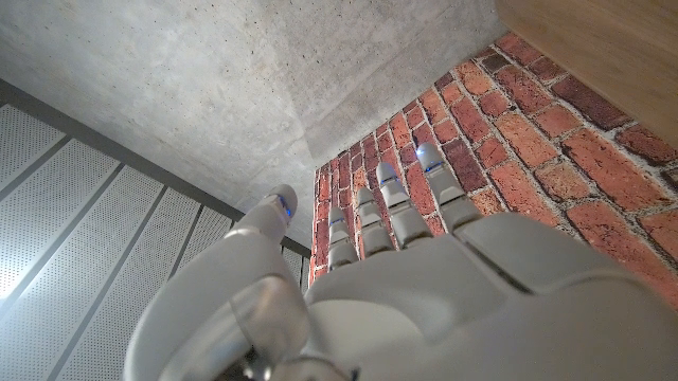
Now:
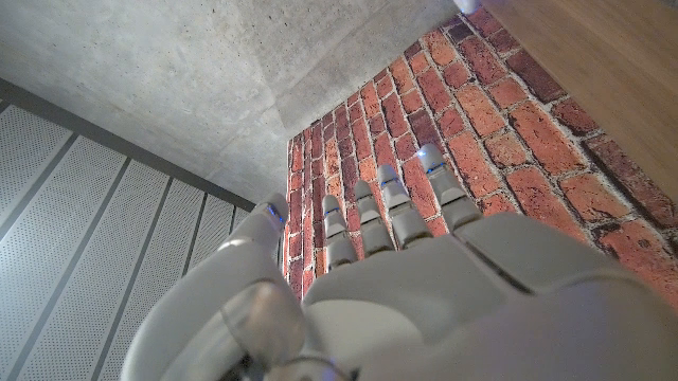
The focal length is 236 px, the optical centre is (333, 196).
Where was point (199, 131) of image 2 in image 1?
[231, 161]
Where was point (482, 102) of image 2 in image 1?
[527, 130]
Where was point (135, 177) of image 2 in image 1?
[170, 204]
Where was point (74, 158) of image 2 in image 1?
[119, 185]
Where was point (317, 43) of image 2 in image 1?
[347, 78]
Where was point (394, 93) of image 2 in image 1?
[426, 123]
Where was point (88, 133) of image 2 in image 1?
[133, 163]
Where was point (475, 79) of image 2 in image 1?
[516, 108]
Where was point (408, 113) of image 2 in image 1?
[442, 143]
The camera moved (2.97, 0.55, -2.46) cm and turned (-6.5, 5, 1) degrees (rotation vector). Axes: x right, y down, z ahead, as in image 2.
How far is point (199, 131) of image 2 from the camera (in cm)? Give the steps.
Same point in image 1: (231, 161)
Lens distortion: small
With the camera's turn undone = (231, 161) rotated by (6.5, -5, -1) degrees = (202, 133)
Disparity in x = 202 - 199 = 3 px, too small to triangulate
Estimated depth ≈ 120.3 cm
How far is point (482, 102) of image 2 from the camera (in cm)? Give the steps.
Same point in image 1: (527, 130)
Lens distortion: small, but non-square pixels can throw off triangulation
Estimated depth ≈ 61.6 cm
